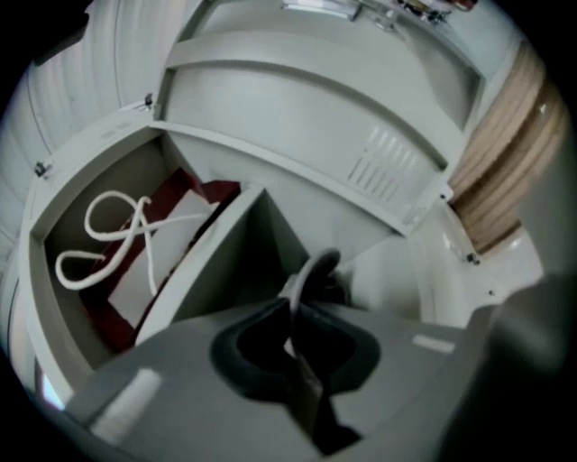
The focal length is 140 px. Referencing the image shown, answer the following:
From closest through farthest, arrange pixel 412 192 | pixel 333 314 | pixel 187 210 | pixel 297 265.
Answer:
pixel 333 314 → pixel 412 192 → pixel 187 210 → pixel 297 265

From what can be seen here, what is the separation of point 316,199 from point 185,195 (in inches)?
8.15

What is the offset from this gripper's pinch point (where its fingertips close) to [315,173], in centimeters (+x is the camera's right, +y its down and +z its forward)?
(1.7, -11.1, 1.9)

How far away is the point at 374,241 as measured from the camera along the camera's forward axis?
187mm

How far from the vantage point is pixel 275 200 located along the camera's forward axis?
201 mm

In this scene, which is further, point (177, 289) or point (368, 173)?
point (368, 173)

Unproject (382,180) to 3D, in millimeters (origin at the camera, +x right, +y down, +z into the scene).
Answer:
(102, -55, 127)

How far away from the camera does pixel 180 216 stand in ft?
0.56

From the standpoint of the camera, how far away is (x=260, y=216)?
0.797 feet

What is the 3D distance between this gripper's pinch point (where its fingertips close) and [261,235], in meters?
0.20

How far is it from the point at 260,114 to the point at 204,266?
166 millimetres

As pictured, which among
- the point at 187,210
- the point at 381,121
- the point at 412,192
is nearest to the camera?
the point at 381,121

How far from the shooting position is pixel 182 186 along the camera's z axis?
17.6 centimetres

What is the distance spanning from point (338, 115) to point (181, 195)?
241mm

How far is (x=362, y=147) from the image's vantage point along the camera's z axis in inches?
4.54

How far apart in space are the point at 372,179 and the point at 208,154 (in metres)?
0.22

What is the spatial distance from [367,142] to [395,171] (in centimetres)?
4.5

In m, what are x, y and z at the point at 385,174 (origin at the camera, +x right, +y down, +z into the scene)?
(0.103, -0.061, 0.123)

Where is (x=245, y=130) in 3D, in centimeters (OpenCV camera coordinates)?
(-5.0, -11.6, 13.1)

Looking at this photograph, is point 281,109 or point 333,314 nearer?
point 333,314

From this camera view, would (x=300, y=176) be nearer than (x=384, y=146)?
No

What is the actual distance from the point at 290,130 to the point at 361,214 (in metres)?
0.13

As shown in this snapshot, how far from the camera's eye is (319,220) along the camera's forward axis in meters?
0.20

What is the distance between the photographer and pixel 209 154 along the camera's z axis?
171mm

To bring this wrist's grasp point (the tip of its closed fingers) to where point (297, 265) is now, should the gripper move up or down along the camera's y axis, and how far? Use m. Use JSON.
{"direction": "down", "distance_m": 0.036}

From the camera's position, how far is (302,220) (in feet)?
0.69

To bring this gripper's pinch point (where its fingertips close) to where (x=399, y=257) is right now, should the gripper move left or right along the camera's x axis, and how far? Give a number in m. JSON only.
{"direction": "right", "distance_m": 0.125}
